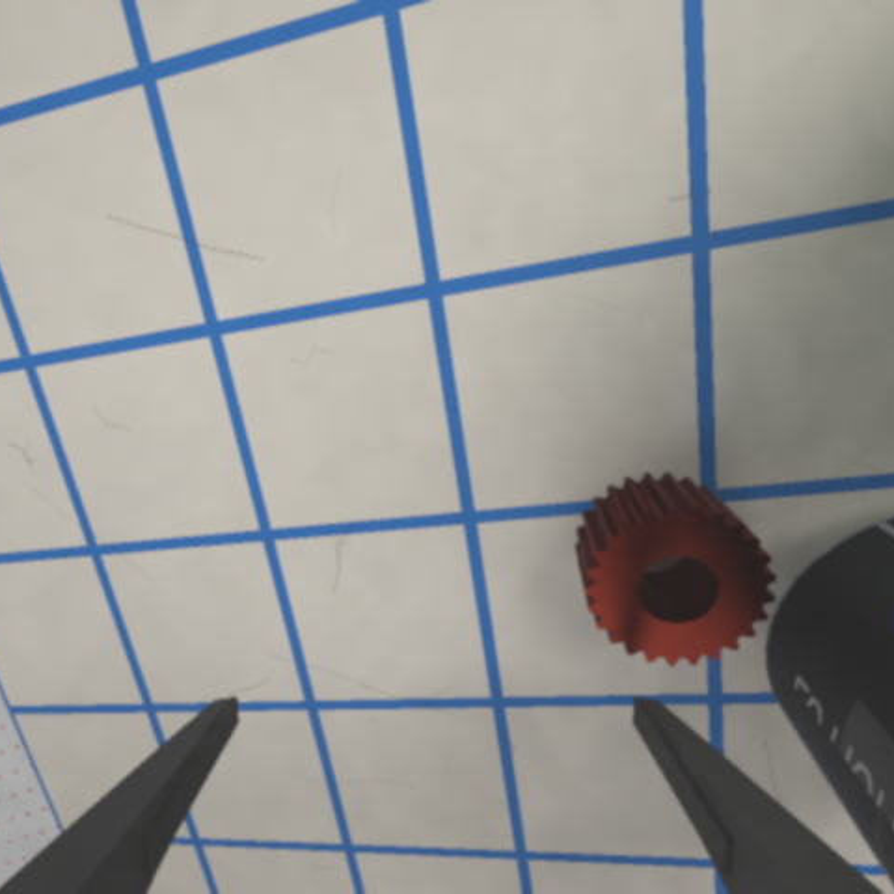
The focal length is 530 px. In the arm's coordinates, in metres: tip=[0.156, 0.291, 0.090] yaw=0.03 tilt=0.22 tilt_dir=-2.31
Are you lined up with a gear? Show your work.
Gear: at (677, 593)
Where the gripper would land: (454, 607)
Error right in the image ≈ 0.048 m
Error up in the image ≈ 0.015 m
Image right, in the arm's axes = (cos(yaw), sin(yaw)) = (cos(0.03), sin(0.03)) = (1.000, 0.030)
Image up, in the arm's axes = (-sin(yaw), cos(yaw)) = (-0.030, 1.000)
Move = error right · image right + error up · image up = 0.048 · (1.000, 0.030) + 0.015 · (-0.030, 1.000) = (0.048, 0.016) m
New position = tip + move = (0.156, 0.291) + (0.048, 0.016) = (0.204, 0.307) m
Distance to move = √(0.048² + 0.016²) = 0.051 m
Lined up (within 0.02 m)? 0.051 ≥ 0.02, so no
